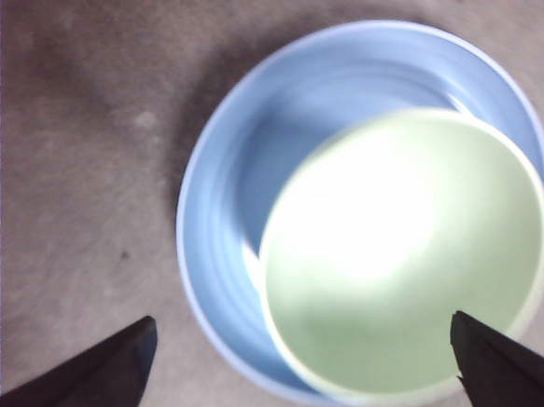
[INFO] gripper translation to the plate near (247, 158): 0.029m left / 0.029m up / 0.098m forward
[INFO] end effector lateral offset to the bowl near (406, 251): 0.055m right
[INFO] the bowl near (406, 251) forward distance from tips along the gripper's pointing direction: 0.110m
